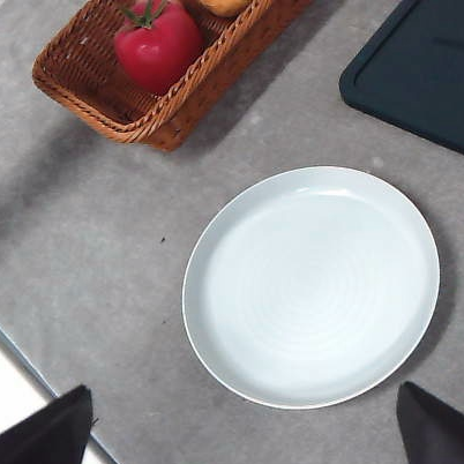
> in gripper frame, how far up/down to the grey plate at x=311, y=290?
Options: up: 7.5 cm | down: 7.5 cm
down: 7.5 cm
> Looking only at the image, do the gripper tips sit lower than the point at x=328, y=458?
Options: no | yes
no
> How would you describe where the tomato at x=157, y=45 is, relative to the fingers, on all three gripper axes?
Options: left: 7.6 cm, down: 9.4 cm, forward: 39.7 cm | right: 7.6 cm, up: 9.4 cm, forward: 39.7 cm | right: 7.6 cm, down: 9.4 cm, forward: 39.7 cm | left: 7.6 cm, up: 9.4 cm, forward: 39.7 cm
left: 7.6 cm, up: 9.4 cm, forward: 39.7 cm
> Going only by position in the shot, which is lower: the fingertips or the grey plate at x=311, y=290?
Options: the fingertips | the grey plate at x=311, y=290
the fingertips
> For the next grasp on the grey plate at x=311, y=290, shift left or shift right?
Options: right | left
right
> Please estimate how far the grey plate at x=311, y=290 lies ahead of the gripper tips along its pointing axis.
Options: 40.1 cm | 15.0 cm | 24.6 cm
24.6 cm
